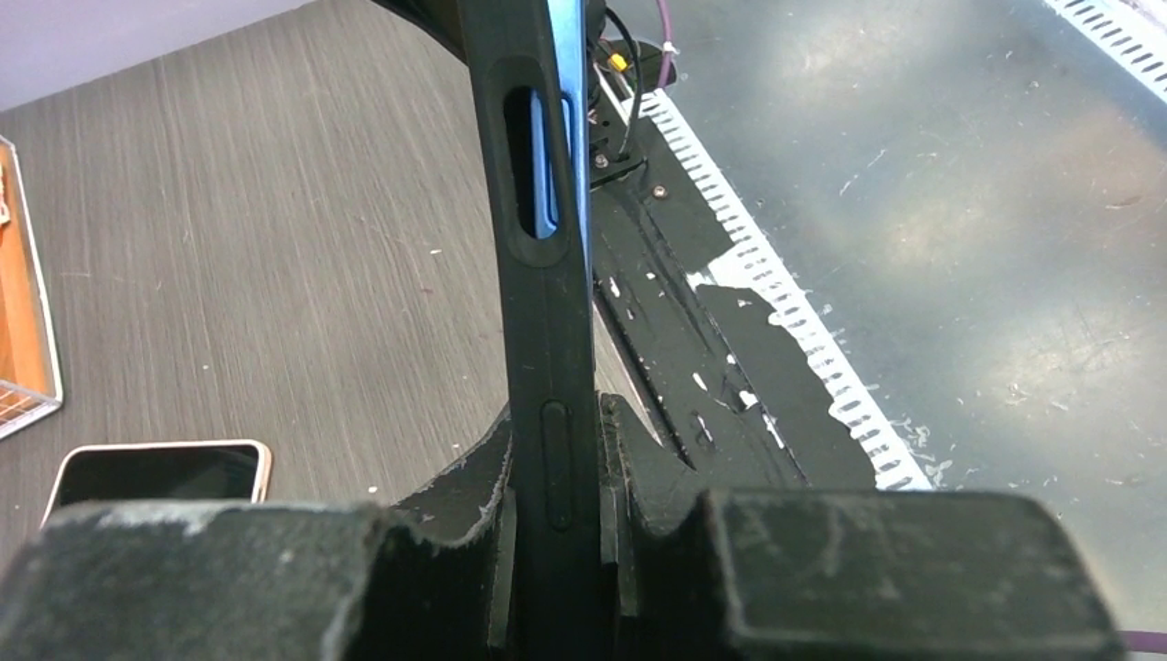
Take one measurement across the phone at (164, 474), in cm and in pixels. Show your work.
Physical span ≈ 15.8 cm
Opposite edges: (54, 486), (270, 463)
Apparent span = √((270 − 54)² + (486 − 463)²) = 217 px
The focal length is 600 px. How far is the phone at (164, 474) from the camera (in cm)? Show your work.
Depth = focal length × physical span / apparent span = 600 × 15.8 / 217 = 43.7 cm
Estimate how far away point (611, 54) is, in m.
0.539
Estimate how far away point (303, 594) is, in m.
0.031
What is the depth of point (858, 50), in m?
0.514
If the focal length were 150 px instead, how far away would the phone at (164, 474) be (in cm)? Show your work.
Depth = focal length × physical span / apparent span = 150 × 15.8 / 217 = 10.9 cm
